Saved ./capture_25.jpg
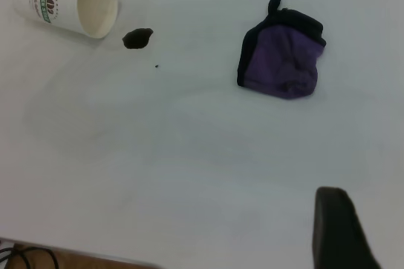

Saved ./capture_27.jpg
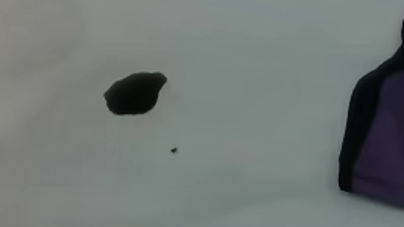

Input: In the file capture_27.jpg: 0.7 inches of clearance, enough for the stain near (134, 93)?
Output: no
